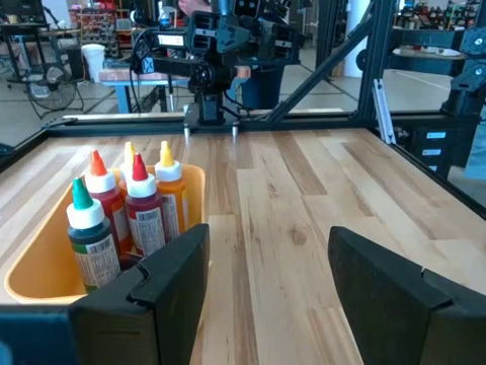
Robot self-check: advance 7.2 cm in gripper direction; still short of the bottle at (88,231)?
Yep
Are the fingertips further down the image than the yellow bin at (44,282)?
Nope
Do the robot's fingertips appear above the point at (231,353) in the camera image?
Yep
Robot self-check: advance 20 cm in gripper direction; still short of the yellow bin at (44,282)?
Nope
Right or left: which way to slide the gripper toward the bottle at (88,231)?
Left
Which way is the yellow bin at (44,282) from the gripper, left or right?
Left
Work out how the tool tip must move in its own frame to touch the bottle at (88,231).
Left 14.0 cm, down 7.3 cm and forward 14.4 cm
